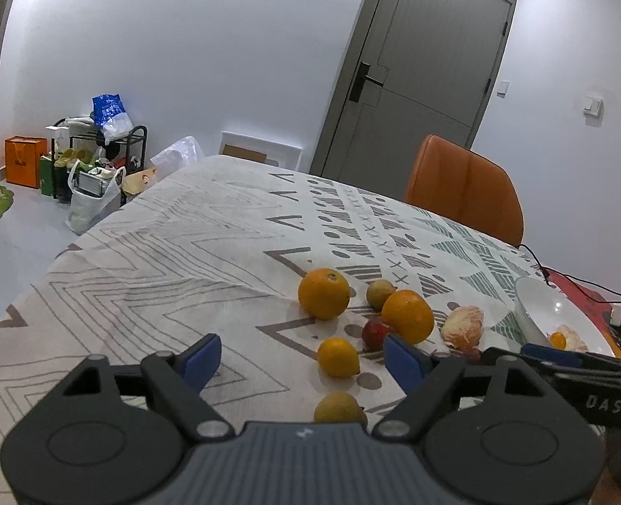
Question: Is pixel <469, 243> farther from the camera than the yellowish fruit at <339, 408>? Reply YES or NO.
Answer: YES

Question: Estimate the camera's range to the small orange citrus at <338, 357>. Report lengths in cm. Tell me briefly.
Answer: That's 17.7 cm.

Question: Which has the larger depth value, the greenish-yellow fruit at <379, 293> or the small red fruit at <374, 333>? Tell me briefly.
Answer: The greenish-yellow fruit is further.

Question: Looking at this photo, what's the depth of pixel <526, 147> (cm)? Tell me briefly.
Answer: Maybe 117.2 cm.

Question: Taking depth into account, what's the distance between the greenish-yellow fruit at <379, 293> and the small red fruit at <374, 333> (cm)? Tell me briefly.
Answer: roughly 5.2 cm

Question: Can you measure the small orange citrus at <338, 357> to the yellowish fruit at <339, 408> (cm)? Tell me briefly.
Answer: My estimate is 4.1 cm.

